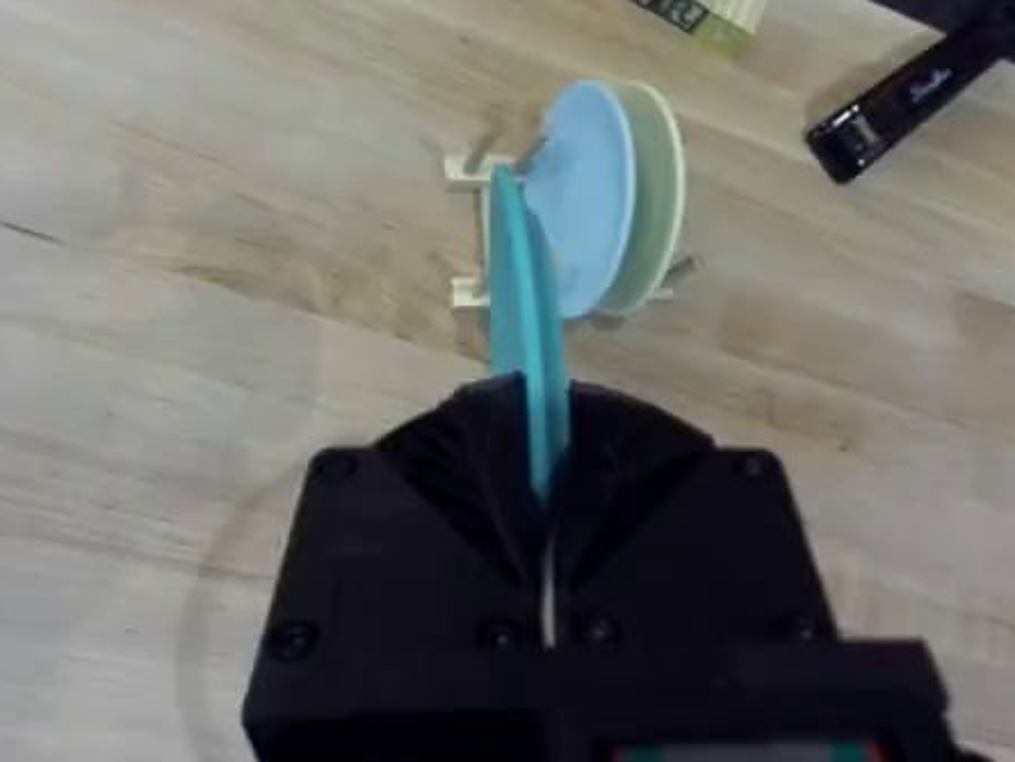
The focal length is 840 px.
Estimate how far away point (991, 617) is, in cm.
50.9
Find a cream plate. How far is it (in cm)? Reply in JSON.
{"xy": [658, 181], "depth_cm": 38.1}
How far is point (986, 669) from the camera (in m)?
0.502
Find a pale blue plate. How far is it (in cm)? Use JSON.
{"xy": [582, 188], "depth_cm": 39.9}
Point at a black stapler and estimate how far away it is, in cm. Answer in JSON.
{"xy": [911, 99], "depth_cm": 48.1}
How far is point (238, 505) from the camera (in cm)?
40.2
